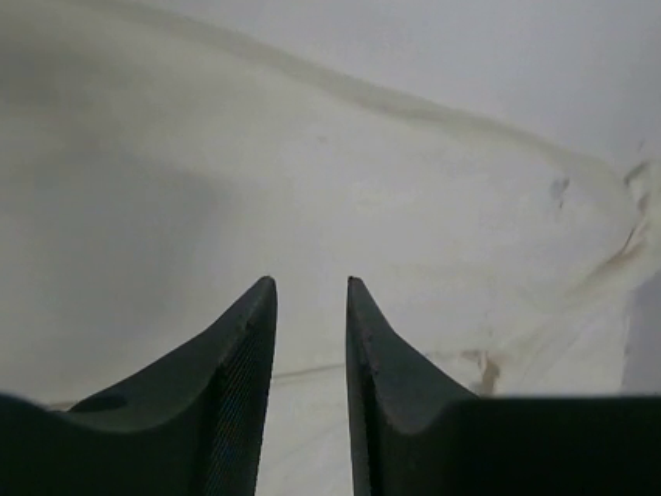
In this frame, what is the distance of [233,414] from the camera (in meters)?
0.095

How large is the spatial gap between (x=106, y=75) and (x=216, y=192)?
5.6cm

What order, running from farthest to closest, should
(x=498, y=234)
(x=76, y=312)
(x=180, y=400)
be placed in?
(x=498, y=234) → (x=76, y=312) → (x=180, y=400)

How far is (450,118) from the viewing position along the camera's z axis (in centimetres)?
27.9

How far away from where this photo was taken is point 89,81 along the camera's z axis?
6.74 inches

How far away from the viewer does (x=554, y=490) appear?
3.2 cm

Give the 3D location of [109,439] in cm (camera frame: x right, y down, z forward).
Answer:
(-1.6, 1.4, 4.4)

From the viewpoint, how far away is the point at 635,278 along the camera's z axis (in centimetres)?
51.2

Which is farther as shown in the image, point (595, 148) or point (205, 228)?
point (595, 148)

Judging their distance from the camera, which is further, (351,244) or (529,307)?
(529,307)

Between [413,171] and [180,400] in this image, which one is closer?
[180,400]

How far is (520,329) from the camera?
0.404 meters

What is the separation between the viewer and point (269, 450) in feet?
0.923

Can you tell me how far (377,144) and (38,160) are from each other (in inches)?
5.28

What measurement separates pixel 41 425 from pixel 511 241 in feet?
1.101

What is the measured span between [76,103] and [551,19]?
24.0 centimetres

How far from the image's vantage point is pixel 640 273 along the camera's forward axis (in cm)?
51.5

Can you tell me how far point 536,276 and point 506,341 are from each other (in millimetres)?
46

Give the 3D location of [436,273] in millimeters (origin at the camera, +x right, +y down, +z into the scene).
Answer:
(55, 13, 317)

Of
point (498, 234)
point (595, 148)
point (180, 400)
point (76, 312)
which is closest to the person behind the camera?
point (180, 400)

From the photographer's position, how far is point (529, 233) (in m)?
0.364

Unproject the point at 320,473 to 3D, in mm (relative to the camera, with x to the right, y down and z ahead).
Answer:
(-5, 115, 315)
